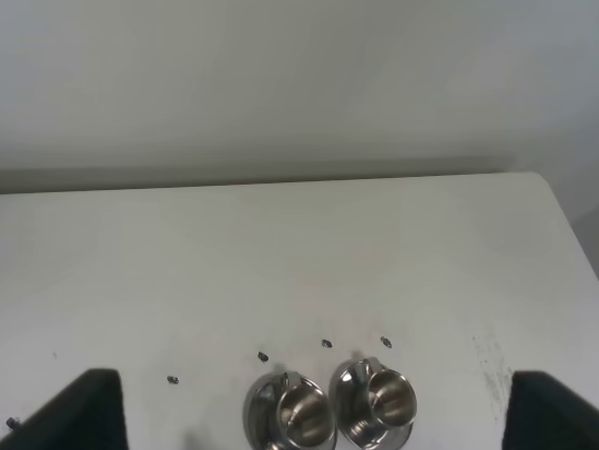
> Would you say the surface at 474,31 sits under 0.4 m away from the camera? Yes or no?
no
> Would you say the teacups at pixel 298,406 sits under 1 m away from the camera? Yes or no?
yes
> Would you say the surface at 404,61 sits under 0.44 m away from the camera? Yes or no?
no
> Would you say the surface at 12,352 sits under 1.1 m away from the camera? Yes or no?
yes
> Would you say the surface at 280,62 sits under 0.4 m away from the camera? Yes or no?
no
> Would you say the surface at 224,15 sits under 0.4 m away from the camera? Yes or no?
no
